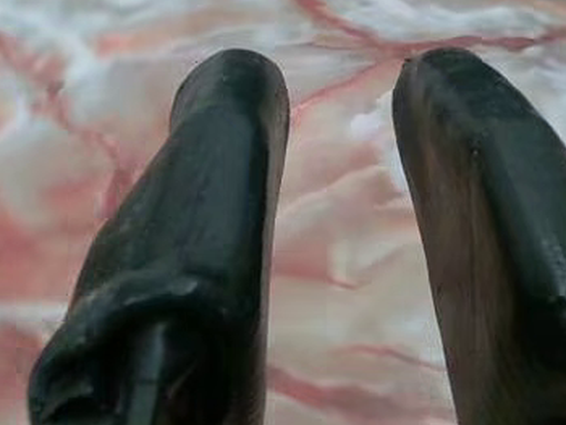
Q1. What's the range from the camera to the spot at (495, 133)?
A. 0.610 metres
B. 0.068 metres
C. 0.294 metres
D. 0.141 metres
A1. B

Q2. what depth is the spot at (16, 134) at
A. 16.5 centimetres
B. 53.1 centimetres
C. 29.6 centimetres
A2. C

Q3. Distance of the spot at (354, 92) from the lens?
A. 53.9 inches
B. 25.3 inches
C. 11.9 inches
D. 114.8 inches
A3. C

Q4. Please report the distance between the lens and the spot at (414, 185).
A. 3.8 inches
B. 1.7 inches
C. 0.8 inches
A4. A

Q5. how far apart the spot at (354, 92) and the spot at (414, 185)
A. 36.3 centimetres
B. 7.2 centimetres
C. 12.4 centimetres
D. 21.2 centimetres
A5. D

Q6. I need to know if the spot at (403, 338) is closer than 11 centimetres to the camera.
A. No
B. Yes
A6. A

